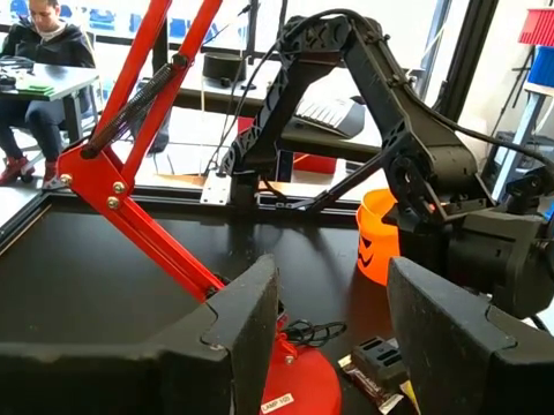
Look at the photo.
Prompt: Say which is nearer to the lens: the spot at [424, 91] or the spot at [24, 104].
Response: The spot at [24, 104]

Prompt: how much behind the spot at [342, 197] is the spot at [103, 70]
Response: 1.68 m

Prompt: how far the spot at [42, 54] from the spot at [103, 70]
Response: 0.35 m

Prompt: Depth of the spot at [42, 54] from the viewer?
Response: 2.36 m

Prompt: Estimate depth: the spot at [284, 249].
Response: 0.65 m

